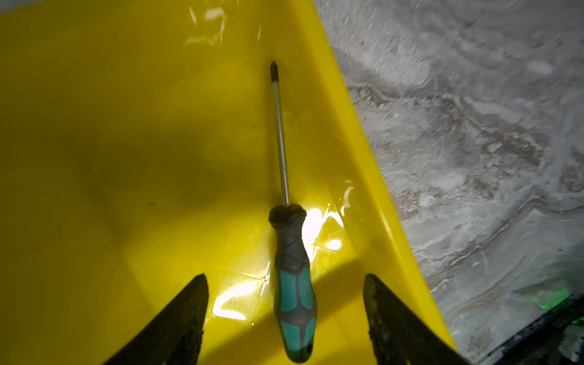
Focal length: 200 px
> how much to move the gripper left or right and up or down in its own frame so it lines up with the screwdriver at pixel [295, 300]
right: 0.6 centimeters / down: 4.7 centimeters
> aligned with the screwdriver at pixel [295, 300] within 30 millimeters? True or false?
false
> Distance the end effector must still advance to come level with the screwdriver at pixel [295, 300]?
approx. 2.8 centimeters
